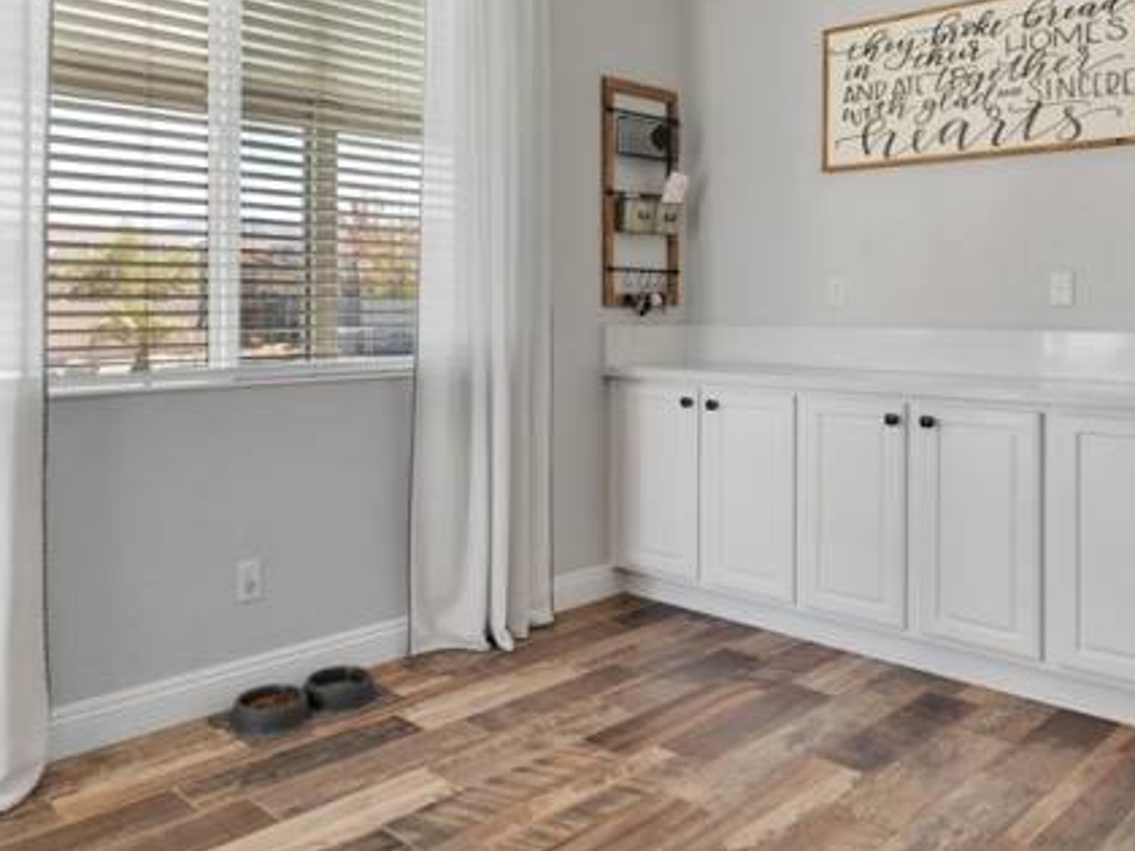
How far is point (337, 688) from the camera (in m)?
3.000
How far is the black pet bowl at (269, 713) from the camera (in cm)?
282.8
